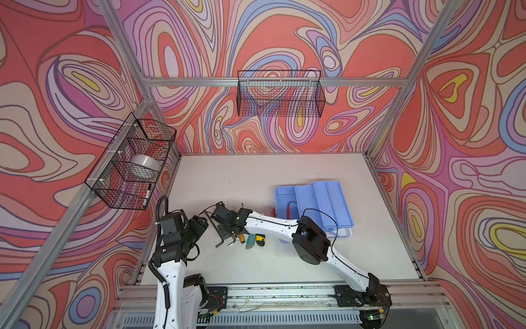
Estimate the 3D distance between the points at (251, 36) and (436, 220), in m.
1.031
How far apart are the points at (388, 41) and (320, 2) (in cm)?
32.4
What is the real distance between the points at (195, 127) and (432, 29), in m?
1.142
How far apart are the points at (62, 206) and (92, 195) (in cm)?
7.0
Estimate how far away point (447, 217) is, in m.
0.737
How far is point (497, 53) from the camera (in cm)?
58.7
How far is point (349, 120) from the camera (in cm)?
112.2
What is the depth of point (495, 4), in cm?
58.9
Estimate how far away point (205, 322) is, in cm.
72.4
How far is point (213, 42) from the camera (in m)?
0.827
